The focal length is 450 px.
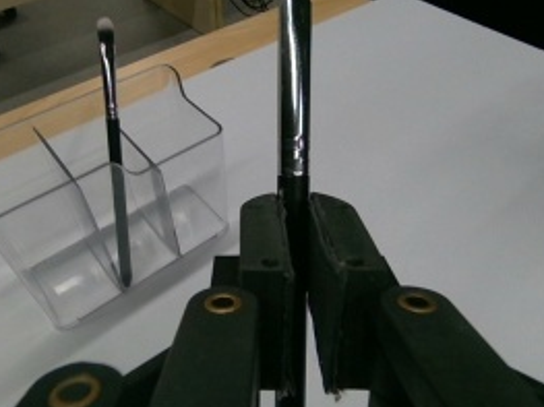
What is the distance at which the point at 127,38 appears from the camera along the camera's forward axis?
176.6 centimetres

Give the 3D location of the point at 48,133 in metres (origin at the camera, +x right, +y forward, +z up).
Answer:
(-0.121, 0.237, 0.038)

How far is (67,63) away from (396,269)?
168.7cm

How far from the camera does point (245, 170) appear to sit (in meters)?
0.35

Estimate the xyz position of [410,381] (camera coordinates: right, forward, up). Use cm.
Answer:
(1.9, 6.3, -2.5)

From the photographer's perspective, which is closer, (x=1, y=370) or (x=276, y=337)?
(x=276, y=337)

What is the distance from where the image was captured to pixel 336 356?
0.08 meters

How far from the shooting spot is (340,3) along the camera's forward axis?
600 mm

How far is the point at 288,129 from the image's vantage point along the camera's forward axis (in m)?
0.10

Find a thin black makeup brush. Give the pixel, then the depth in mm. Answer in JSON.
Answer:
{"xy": [292, 104], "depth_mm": 100}

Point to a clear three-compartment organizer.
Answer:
(7, 180)

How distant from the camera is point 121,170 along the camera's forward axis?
0.699 feet

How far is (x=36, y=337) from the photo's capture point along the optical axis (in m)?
0.25

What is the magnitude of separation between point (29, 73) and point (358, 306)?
1.82 meters

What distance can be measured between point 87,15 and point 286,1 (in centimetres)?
211.0

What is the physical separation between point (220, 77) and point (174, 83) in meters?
0.18

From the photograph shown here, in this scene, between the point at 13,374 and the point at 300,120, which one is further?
the point at 13,374

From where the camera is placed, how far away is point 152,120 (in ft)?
0.90

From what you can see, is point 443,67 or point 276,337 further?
point 443,67
